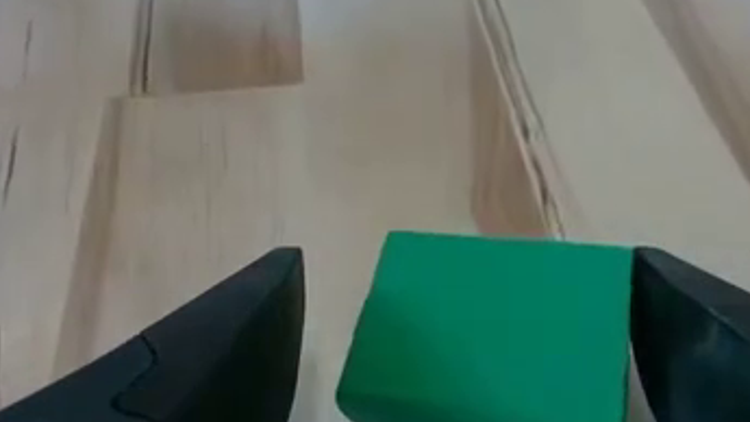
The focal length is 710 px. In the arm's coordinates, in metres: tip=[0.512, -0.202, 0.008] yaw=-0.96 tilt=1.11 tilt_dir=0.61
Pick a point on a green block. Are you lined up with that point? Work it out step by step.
Green block: pixel (494, 355)
Where the gripper would land if it went straight down: (474, 284)
Gap right in the picture: about 0.001 m
Gap up in the picture: about -0.016 m
Picture right, in the arm's axes = (cos(yaw), sin(yaw)) = (cos(-0.96), sin(-0.96)) = (0.574, -0.819)
Picture up, in the arm's axes = (-sin(yaw), cos(yaw)) = (0.819, 0.574)
Move = gap right * picture right + gap up * picture up = 0.001 * (0.574, -0.819) + (-0.016) * (0.819, 0.574) = (-0.013, -0.010) m
New position = tip + move = (0.512, -0.202) + (-0.013, -0.010) = (0.499, -0.212) m
Distance to move = sqrt((-0.013)^2 + (-0.010)^2) = 0.016 m
Lined up (within 0.02 m)? 0.016 < 0.02, so yes
